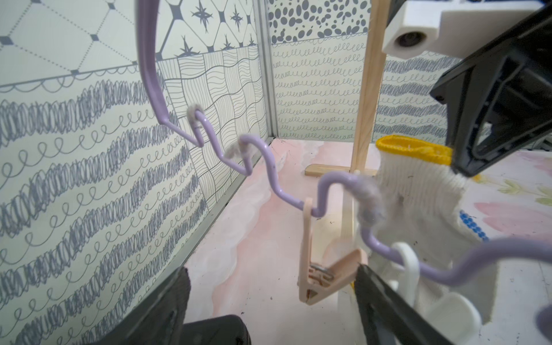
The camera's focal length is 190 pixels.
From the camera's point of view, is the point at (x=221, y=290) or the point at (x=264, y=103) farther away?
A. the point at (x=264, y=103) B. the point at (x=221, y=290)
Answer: A. the point at (x=264, y=103)
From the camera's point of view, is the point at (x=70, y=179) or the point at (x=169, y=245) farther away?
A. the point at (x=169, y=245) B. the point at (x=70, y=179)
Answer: A. the point at (x=169, y=245)
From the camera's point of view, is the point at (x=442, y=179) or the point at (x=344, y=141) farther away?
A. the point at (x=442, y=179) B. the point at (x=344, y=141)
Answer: B. the point at (x=344, y=141)
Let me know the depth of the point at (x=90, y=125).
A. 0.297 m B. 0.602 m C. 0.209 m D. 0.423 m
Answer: C. 0.209 m
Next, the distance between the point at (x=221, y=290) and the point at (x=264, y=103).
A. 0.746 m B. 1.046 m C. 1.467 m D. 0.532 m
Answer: D. 0.532 m
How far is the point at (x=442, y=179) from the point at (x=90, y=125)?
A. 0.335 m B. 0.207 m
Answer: A. 0.335 m
